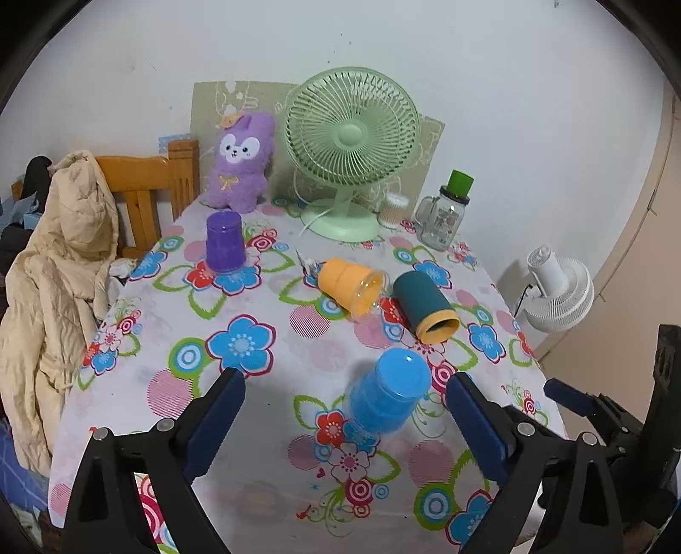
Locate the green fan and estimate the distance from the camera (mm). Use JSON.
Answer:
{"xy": [351, 149], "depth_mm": 353}

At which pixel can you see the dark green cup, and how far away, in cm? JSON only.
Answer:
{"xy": [426, 307], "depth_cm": 34.1}

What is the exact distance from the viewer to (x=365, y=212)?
1.907 ft

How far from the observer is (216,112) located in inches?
17.18

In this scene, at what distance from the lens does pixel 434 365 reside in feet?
1.093

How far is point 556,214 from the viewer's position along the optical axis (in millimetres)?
672

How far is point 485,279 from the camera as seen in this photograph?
54.5cm

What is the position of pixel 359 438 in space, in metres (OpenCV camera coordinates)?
(0.017, 0.146, 0.243)

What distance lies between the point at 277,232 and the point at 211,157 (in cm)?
28.3

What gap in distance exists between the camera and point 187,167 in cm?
47.3

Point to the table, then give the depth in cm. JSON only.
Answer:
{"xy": [141, 341], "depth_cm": 25.3}

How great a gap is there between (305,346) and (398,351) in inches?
4.96

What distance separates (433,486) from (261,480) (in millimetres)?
175

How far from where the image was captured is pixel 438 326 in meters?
0.380

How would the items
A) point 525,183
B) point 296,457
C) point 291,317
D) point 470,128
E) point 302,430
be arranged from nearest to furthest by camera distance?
point 296,457 < point 302,430 < point 291,317 < point 470,128 < point 525,183

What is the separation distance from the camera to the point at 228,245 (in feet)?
1.136

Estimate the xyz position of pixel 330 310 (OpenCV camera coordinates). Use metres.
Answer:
(-0.018, 0.018, 0.367)

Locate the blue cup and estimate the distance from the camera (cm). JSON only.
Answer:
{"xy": [385, 394], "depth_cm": 21.0}

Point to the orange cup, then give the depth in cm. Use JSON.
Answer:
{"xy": [351, 288], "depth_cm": 33.0}

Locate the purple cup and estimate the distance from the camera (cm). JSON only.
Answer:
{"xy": [224, 243], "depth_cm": 34.2}

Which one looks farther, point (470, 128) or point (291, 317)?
point (470, 128)

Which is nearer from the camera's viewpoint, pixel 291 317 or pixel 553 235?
pixel 291 317

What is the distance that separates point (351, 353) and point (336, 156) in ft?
0.961
